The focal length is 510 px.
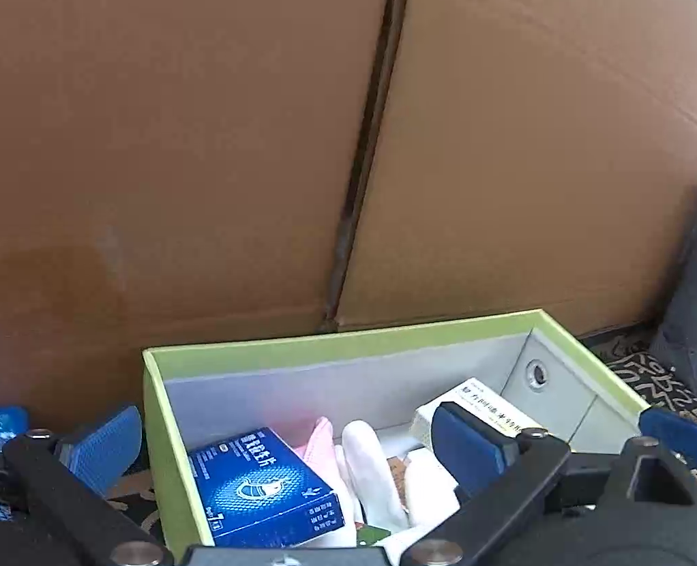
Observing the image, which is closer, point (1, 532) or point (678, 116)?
point (1, 532)

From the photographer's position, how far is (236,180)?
0.249m

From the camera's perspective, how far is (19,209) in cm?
19.0

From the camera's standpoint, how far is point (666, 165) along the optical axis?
0.445 meters

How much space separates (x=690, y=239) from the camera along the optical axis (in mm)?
533

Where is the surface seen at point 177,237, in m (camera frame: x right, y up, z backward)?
(-0.085, 0.023, -0.245)

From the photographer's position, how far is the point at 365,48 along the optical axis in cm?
25.1

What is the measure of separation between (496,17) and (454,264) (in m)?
0.171

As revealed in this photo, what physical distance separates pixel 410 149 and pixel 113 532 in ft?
0.882

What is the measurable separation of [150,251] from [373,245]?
0.135 m

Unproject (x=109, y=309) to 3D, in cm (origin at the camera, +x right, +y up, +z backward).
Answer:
(-12.1, -1.4, -23.9)

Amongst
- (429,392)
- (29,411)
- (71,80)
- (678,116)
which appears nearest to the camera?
(71,80)

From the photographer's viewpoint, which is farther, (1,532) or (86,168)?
(86,168)

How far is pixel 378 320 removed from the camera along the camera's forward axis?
33.7cm

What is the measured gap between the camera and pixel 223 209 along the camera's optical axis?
0.252m

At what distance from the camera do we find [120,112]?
0.655 ft

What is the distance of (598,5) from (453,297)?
25.5 cm
